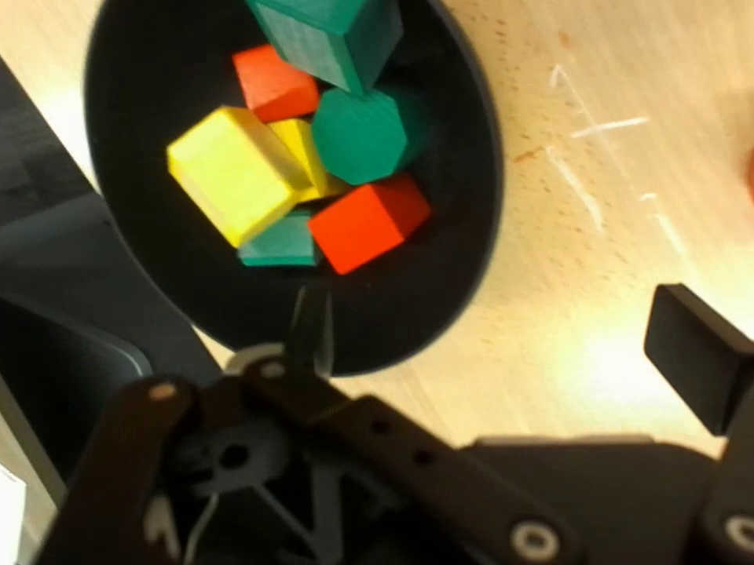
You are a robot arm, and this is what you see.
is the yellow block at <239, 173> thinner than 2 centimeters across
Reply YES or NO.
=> NO.
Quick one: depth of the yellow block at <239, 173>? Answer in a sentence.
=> The distance between the lens and the yellow block at <239, 173> is 21.1 centimeters.
